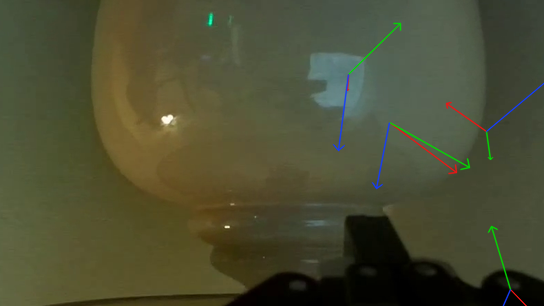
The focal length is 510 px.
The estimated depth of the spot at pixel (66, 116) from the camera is 43.8 cm.
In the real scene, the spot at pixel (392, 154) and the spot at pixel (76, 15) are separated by 32.2 cm, point to point.
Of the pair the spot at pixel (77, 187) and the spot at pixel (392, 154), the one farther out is the spot at pixel (77, 187).
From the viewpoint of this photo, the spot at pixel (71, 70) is 43.9 cm away.
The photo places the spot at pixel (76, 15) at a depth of 43.9 cm.
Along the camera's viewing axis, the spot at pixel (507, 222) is 34.1 cm out.
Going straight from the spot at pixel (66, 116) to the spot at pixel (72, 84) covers 2.8 cm.
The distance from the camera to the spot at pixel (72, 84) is 43.9 cm.
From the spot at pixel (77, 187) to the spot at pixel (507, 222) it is 34.4 cm.
